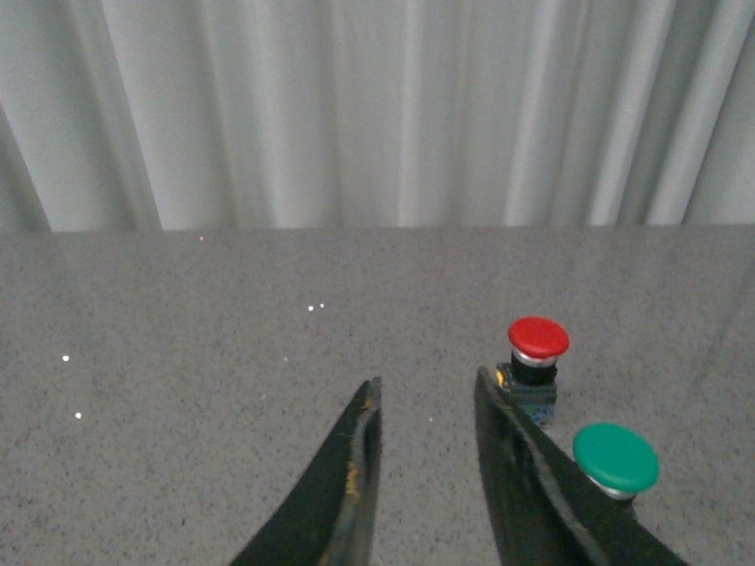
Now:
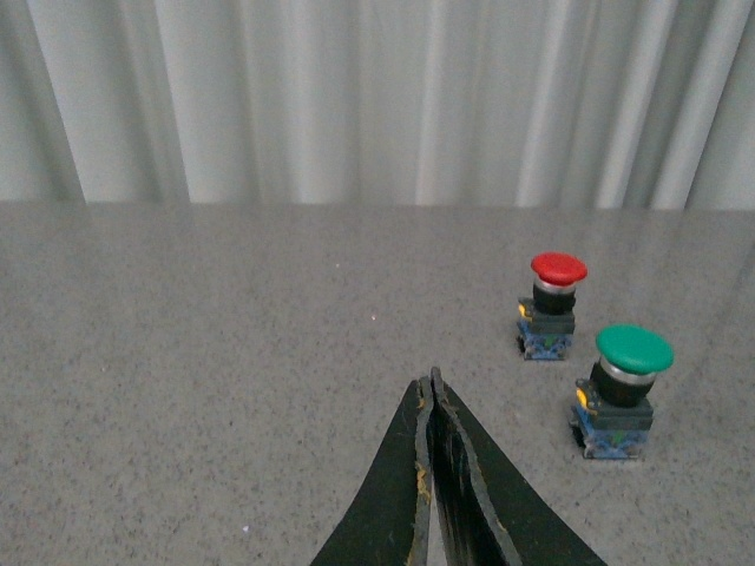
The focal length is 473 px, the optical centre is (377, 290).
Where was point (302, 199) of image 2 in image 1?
[280, 223]
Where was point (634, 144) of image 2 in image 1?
[627, 159]
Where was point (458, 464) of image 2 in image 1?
on the gripper
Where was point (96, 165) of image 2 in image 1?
[60, 195]
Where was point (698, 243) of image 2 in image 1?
[695, 268]
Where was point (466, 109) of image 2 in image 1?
[448, 127]
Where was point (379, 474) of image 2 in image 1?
on the gripper
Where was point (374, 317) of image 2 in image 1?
[345, 376]
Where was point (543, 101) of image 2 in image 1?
[530, 118]
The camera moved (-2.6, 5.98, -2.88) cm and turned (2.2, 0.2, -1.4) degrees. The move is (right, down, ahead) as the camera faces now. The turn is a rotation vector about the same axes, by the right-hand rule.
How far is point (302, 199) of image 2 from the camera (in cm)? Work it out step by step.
In image 1: (280, 223)
Lens distortion: small
With the camera's turn undone = (280, 223) rotated by (-2.2, -0.2, 1.4) degrees = (280, 239)
Disparity in y = 239 - 199 = 40 px
Pixels from centre = 239 - 290 = -51 px
Depth = (focal length · move down - pixels from centre · move ahead) / disparity = (473 · 5.98 - (-51) · (-2.88)) / 40 = (2828.54 - 146.88) / 40 = 2681.66 / 40 = 67.0 cm
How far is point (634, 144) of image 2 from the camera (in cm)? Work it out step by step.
In image 1: (627, 159)
Lens distortion: small
With the camera's turn undone = (627, 159) rotated by (-2.2, -0.2, 1.4) degrees = (625, 185)
Disparity in y = 185 - 144 = 41 px
Pixels from centre = 185 - 290 = -105 px
Depth = (focal length · move down - pixels from centre · move ahead) / disparity = (473 · 5.98 - (-105) · (-2.88)) / 41 = (2828.54 - 302.4) / 41 = 2526.14 / 41 = 61.6 cm
